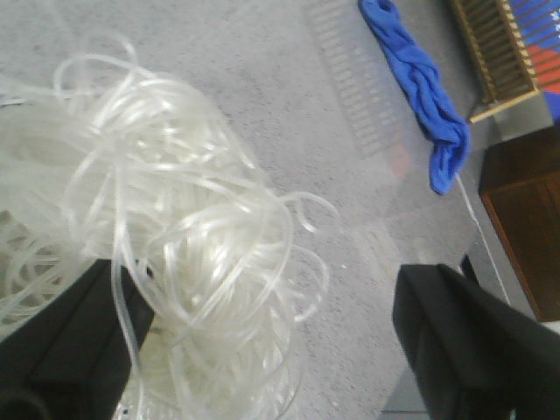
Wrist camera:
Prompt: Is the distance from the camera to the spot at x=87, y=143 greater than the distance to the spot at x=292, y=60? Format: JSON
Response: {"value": false}

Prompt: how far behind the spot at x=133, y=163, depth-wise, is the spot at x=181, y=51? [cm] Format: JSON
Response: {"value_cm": 18.5}

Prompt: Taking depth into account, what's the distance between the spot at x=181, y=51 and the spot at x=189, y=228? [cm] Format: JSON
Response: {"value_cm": 23.5}

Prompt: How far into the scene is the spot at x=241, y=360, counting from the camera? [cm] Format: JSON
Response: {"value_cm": 14.6}

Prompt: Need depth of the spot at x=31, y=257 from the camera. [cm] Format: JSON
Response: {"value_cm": 17.3}

